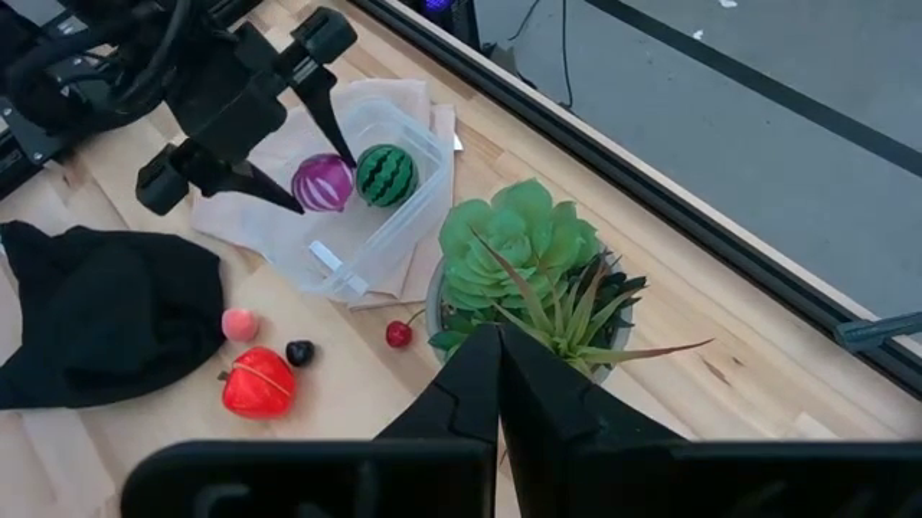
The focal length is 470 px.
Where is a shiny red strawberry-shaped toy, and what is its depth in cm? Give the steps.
Pixel: (257, 397)
Opposite edges: (246, 415), (277, 354)
Apparent span = √((277 − 246)² + (415 − 354)²) = 68 px
Actual span ≈ 5.4 cm
Depth = focal length × actual span / apparent span = 470 × 5.4 / 68 = 37.3 cm
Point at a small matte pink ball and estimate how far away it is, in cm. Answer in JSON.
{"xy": [238, 318], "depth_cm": 43.1}
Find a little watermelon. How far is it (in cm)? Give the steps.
Pixel: (385, 174)
Opposite edges: (387, 144), (387, 206)
Apparent span = 206 − 144 = 62 px
Actual span ≈ 5.7 cm
Depth = focal length × actual span / apparent span = 470 × 5.7 / 62 = 43.2 cm
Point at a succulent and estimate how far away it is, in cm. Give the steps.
Pixel: (533, 229)
Opposite edges: (443, 250), (595, 238)
Apparent span = √((595 − 443)² + (250 − 238)²) = 152 px
Actual span ≈ 9.1 cm
Depth = focal length × actual span / apparent span = 470 × 9.1 / 152 = 28.1 cm
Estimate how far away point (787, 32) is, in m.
1.460
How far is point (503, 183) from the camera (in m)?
0.474
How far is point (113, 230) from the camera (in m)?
0.497
